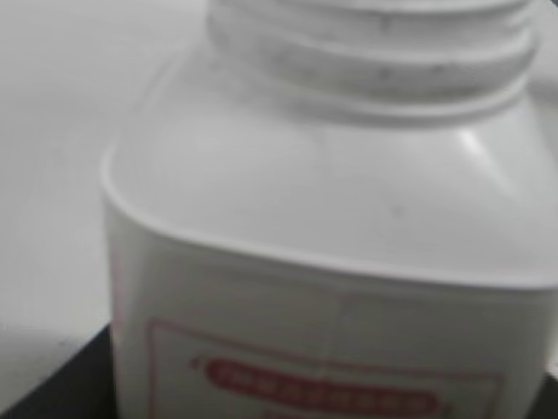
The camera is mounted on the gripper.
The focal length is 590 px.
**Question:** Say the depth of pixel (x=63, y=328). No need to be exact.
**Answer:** Close to 15 cm.

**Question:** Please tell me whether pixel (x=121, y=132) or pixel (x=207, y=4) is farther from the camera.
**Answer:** My answer is pixel (x=207, y=4).

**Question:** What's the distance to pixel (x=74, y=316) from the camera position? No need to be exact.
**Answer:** About 16 cm from the camera.

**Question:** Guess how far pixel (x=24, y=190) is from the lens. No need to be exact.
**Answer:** It's roughly 19 cm from the lens.

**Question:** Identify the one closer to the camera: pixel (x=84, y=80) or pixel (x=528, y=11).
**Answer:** Pixel (x=84, y=80) is closer to the camera.

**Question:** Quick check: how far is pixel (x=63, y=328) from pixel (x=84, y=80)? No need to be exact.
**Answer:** ~14 cm

